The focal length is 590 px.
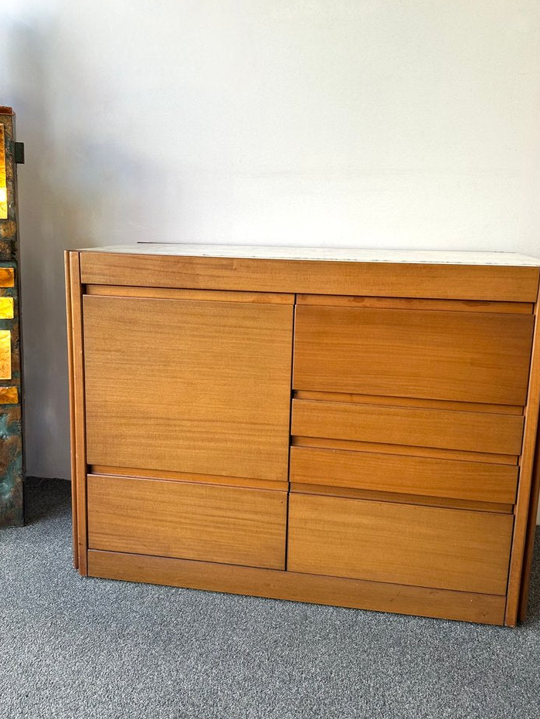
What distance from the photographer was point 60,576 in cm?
163

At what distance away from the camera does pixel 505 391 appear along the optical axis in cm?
140

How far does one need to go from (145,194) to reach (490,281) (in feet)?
3.87

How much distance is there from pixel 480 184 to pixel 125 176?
115cm

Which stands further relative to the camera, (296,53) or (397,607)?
(296,53)

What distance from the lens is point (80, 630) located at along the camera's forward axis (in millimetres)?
1417

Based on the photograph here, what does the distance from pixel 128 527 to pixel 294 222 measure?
1050 mm

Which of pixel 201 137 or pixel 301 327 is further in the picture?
pixel 201 137

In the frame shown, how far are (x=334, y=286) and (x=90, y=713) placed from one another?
1.01 metres

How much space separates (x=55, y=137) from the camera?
1.99 meters

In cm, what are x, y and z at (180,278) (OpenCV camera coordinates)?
(-22, -20, 145)

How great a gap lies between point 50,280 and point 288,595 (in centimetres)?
132

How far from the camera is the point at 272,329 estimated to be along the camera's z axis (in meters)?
1.44

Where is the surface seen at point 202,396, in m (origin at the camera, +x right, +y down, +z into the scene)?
(-0.17, 0.09, 1.50)

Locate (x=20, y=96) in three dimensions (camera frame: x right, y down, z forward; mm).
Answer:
(-847, -895, 1969)

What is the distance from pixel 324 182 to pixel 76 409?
103 cm

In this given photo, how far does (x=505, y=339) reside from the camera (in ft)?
4.49

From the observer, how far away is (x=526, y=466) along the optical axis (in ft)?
4.66

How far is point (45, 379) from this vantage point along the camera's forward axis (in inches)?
85.2

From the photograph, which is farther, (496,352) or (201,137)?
(201,137)

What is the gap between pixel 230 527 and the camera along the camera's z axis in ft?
5.10
